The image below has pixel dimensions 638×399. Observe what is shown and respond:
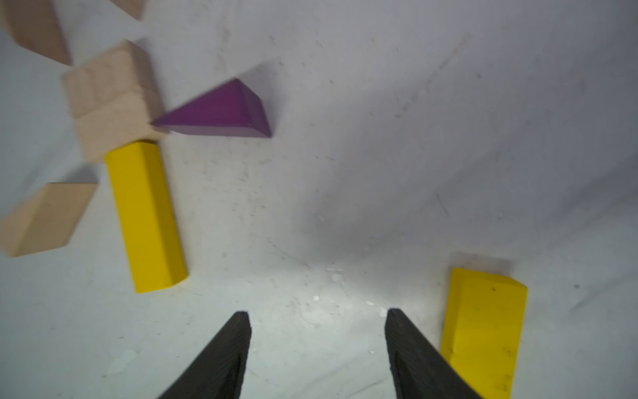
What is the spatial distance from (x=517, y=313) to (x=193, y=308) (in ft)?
0.64

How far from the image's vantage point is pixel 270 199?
14.6 cm

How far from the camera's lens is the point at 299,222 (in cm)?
14.3

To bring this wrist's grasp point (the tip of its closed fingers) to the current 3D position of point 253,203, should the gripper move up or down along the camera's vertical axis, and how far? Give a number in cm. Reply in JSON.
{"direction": "up", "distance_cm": 4.6}

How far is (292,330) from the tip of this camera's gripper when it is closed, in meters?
0.06

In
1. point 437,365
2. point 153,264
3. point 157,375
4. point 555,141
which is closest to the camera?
point 437,365

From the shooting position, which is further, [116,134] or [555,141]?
[116,134]

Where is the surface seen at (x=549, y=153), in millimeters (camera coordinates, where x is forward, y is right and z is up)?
(118, 124, 21)

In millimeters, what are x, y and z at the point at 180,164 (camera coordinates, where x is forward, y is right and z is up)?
(159, -95, 21)

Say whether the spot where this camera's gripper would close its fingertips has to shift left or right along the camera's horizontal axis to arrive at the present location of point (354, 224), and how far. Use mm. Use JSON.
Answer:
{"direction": "right", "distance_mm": 24}

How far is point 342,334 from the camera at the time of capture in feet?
0.46

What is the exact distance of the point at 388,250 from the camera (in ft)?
0.44

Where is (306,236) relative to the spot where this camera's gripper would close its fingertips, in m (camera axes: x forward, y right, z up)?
(0.048, -0.006, 0.027)

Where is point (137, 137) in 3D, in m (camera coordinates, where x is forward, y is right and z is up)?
(0.149, -0.118, 0.036)

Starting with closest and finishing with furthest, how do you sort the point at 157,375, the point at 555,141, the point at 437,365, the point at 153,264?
1. the point at 437,365
2. the point at 555,141
3. the point at 153,264
4. the point at 157,375

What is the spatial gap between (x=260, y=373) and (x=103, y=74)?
0.714ft

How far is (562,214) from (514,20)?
0.326ft

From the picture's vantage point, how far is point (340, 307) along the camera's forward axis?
141 mm

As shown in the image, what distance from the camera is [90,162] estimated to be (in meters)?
0.16

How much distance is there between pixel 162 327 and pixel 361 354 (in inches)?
5.68

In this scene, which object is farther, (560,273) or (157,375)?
(157,375)

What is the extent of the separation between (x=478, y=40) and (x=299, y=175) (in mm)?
122

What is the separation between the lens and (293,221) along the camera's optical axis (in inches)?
5.67

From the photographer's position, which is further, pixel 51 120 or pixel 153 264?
pixel 51 120

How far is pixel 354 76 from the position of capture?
135mm

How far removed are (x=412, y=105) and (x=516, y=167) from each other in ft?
0.21

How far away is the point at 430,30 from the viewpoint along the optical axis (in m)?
0.13
